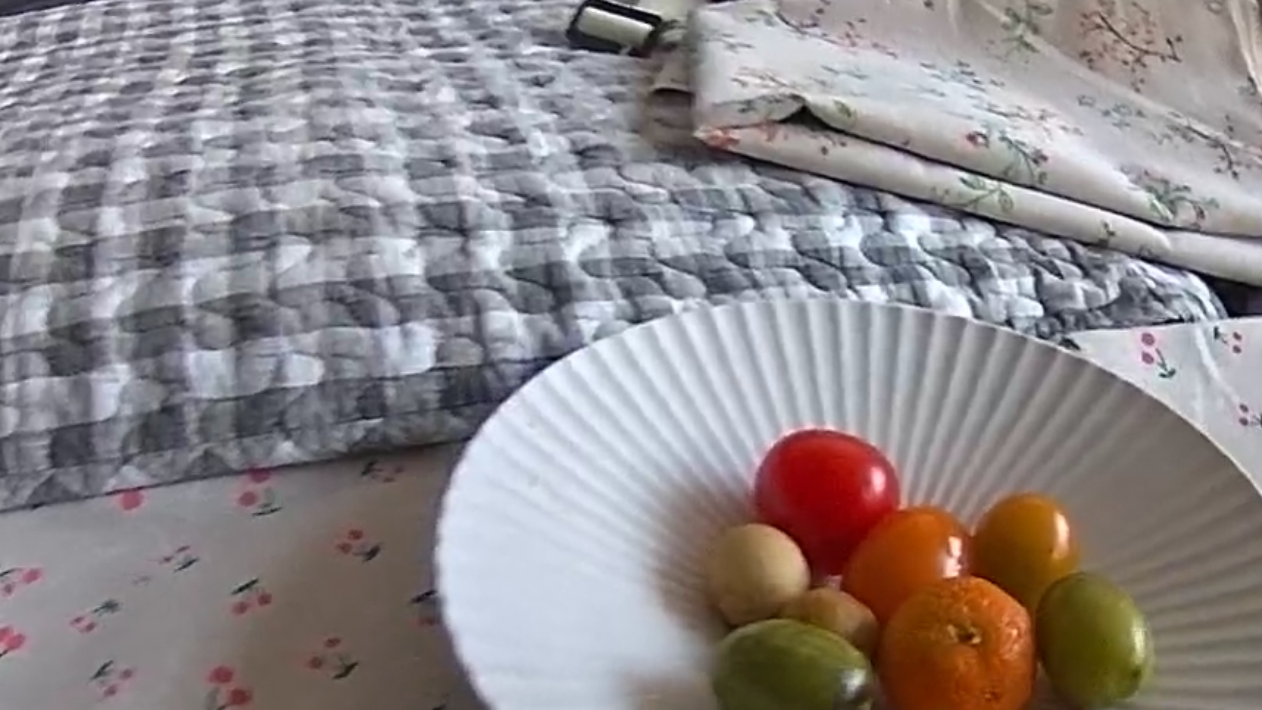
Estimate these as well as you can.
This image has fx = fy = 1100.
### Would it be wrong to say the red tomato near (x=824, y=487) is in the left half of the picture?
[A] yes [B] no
A

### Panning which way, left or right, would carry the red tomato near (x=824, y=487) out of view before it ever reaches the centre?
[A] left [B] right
A

